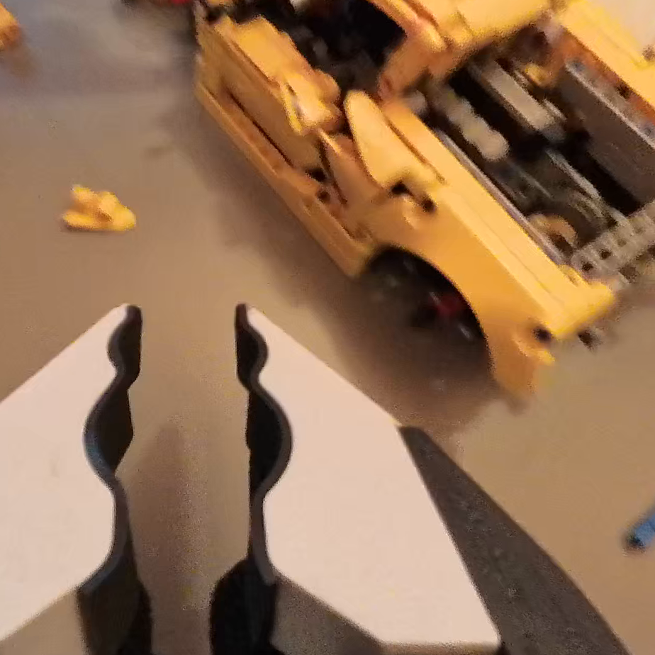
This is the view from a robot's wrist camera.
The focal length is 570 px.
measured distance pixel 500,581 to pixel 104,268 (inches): 6.4
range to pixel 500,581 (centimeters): 7.4
